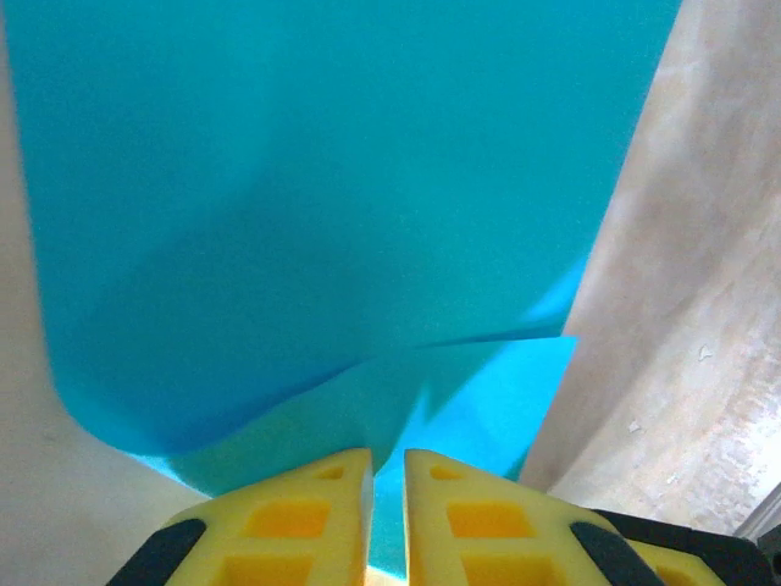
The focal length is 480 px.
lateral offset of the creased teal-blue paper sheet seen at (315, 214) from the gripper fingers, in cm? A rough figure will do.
1 centimeter left.
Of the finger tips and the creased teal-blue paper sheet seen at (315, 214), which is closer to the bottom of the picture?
The finger tips are closer to the bottom edge than the creased teal-blue paper sheet seen at (315, 214).
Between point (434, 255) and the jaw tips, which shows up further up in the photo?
In the photo, point (434, 255) appears further up.
